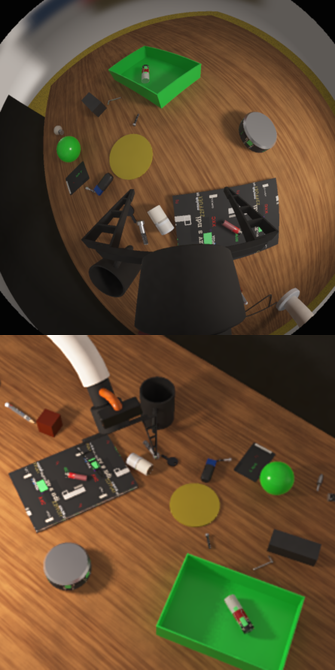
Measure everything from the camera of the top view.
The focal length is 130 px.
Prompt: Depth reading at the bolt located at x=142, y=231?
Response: 21.9 cm

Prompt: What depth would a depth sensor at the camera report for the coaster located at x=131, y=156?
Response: 25.8 cm

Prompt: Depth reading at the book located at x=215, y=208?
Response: 21.2 cm

